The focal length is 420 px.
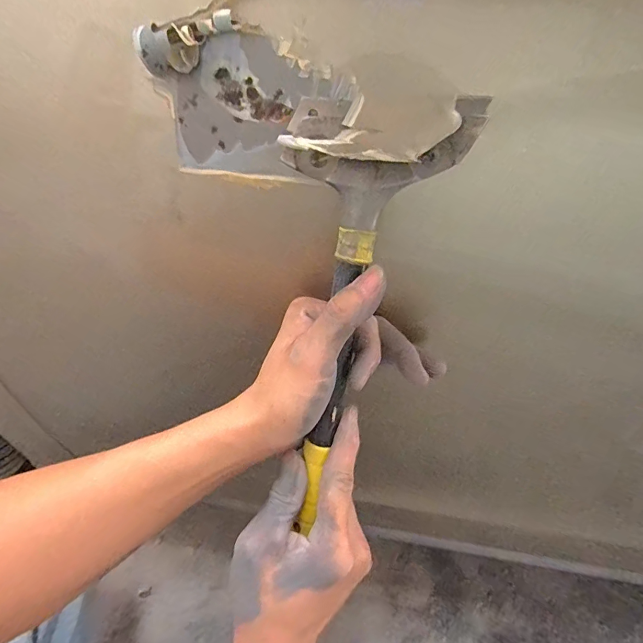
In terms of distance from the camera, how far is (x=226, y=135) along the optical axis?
0.243 m

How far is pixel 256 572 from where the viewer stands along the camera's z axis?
24.9cm

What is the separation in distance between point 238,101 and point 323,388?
0.167 m

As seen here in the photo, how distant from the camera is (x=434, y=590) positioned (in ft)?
2.479

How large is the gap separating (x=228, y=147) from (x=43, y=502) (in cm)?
22.8

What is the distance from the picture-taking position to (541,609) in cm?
75.8

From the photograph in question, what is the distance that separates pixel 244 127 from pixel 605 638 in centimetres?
100.0

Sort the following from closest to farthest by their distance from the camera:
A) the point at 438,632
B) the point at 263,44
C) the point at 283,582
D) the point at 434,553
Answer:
the point at 263,44, the point at 283,582, the point at 438,632, the point at 434,553

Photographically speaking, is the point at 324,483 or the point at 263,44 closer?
the point at 263,44

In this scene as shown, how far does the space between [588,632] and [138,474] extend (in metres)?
0.902

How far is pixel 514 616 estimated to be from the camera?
744 mm

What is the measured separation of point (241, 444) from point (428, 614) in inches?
26.90

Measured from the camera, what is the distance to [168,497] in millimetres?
256

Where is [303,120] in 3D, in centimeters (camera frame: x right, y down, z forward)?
(-1.0, -11.1, 23.0)

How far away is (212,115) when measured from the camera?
238 millimetres

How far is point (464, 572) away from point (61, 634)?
654mm

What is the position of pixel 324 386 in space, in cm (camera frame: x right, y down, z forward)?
(0.2, 3.7, 23.5)

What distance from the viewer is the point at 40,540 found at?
23.1cm

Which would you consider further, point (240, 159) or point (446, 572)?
point (446, 572)

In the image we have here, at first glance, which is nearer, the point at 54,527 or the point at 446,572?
the point at 54,527

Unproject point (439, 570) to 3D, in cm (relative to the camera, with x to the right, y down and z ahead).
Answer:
(22.0, 46.1, 77.5)

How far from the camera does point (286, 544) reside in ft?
0.863

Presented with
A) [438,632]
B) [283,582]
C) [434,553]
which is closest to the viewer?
[283,582]
